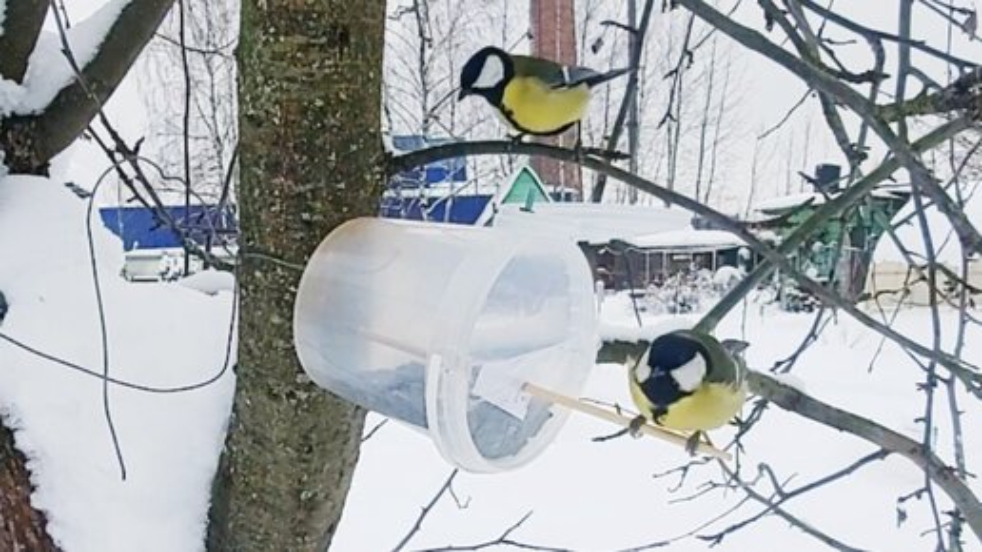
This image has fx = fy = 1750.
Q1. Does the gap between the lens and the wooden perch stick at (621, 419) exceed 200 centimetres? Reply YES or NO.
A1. NO

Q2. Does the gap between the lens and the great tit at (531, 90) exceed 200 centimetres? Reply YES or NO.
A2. NO

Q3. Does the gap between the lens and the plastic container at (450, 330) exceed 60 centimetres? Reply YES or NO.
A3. YES

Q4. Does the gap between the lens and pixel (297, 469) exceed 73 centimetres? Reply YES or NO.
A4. YES

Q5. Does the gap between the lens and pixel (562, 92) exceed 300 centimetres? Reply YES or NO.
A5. NO

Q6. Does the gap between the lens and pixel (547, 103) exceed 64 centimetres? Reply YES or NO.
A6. YES

